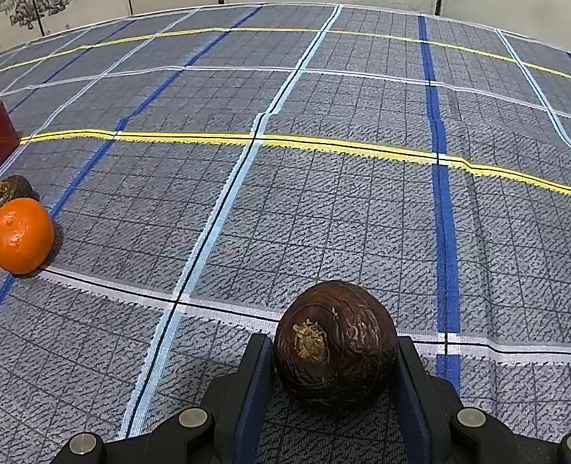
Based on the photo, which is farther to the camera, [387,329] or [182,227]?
[182,227]

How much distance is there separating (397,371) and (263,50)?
308 mm

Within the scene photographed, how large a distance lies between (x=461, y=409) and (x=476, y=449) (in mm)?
14

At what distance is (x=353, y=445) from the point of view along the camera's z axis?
102 millimetres

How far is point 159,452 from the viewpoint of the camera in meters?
0.065

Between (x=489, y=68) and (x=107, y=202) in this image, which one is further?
(x=489, y=68)

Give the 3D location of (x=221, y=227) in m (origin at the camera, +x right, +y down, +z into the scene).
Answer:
(-0.029, -0.002, 0.170)

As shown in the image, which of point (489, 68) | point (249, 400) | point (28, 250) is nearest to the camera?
point (249, 400)

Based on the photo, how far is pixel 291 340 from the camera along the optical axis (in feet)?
0.340

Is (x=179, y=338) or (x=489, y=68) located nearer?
(x=179, y=338)

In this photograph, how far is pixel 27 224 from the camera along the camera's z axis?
149mm

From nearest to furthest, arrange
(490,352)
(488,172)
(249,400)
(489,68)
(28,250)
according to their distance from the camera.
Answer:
(249,400) < (490,352) < (28,250) < (488,172) < (489,68)

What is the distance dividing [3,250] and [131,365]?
8.9 cm

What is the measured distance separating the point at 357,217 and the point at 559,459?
128 millimetres

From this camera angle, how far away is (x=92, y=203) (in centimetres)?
19.0

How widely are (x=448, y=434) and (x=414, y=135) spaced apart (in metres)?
0.179

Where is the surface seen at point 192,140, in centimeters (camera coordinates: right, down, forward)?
(-5.7, -5.6, 22.0)

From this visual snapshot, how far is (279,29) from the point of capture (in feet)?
1.189

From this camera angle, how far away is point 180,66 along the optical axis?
1.010ft

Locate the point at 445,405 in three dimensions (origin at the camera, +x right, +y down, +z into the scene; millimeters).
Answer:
(39, 43, 79)

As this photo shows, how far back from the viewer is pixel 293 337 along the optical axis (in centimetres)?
10.4

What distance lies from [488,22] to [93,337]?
0.832 m

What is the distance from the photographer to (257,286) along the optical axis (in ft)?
0.479
